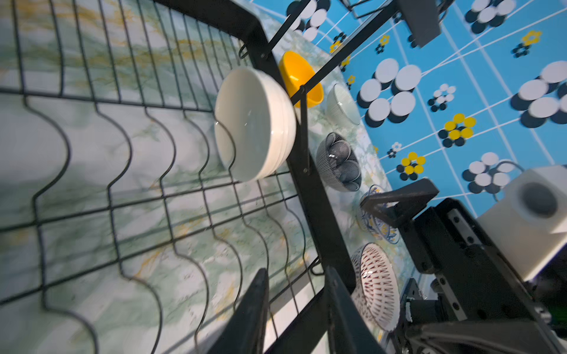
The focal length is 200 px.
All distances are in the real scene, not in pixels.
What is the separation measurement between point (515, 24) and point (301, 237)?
736mm

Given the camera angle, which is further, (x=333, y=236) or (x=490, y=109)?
(x=490, y=109)

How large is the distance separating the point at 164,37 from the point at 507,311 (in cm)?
43.1

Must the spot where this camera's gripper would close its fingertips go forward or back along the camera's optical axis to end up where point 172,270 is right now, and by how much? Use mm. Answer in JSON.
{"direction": "forward", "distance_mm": 85}

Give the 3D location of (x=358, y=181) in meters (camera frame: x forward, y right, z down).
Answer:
(0.402, 0.133, 0.028)

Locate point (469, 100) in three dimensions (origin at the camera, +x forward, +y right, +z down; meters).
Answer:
(0.571, 0.508, -0.178)

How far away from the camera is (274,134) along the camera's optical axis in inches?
7.31

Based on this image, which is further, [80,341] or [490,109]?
[490,109]

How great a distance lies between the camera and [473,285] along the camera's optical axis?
0.170 metres

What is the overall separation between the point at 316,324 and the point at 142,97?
0.292 metres

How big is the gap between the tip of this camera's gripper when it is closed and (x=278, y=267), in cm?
18.2

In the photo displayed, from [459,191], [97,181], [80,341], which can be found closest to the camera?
[80,341]

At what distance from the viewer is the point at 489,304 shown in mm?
158

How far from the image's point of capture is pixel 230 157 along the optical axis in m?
0.248

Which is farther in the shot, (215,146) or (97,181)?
(215,146)

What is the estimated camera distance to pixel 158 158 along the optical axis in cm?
20.2

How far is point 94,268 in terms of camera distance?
0.483 ft

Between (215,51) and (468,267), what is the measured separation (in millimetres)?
404

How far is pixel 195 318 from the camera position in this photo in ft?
0.589

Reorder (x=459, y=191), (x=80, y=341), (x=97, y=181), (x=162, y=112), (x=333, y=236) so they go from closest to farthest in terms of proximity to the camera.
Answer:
(x=80, y=341) → (x=97, y=181) → (x=162, y=112) → (x=333, y=236) → (x=459, y=191)

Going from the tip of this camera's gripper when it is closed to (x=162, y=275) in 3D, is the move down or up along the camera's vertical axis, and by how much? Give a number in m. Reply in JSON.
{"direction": "down", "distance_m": 0.039}

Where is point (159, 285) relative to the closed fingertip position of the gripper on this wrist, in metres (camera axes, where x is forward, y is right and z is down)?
(0.075, -0.115, 0.045)

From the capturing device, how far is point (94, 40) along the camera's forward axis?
0.652 ft

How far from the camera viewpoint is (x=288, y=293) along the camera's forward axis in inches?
10.11

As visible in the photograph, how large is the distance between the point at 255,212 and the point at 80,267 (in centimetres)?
16.0

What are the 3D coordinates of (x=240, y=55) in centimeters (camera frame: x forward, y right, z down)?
(35.3, -9.4, -18.7)

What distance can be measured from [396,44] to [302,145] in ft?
2.067
